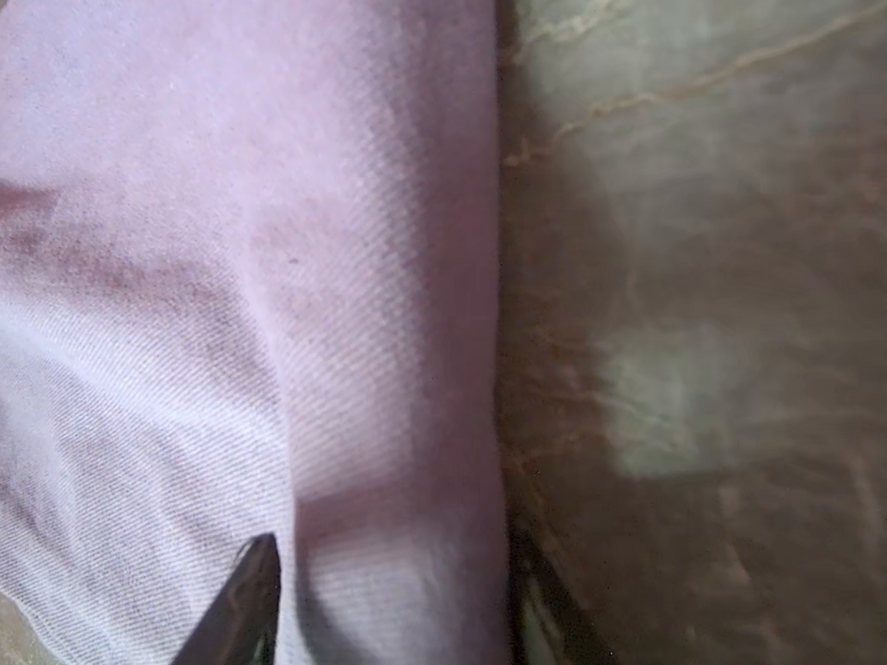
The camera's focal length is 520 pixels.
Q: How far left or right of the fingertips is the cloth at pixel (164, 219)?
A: left by 50mm
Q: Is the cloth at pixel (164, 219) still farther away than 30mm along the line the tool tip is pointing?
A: yes
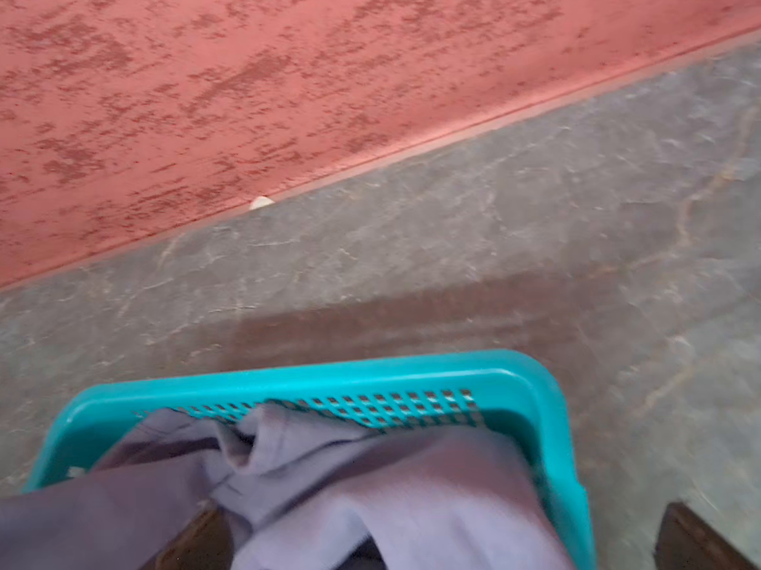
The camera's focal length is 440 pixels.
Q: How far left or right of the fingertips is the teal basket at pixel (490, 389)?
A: right by 28mm
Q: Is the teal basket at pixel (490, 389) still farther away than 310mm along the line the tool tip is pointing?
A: no
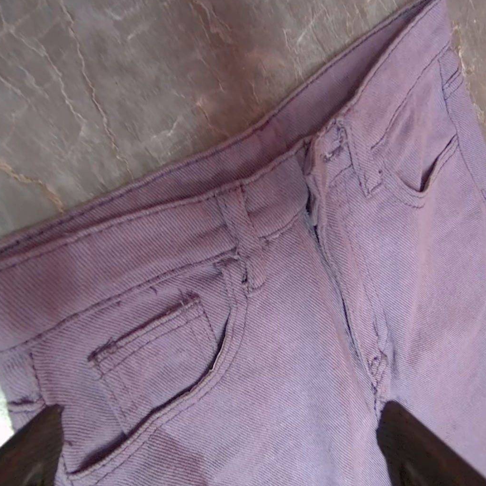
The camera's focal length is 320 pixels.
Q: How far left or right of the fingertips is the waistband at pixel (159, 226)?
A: left by 29mm
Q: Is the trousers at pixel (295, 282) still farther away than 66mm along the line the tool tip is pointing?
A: yes
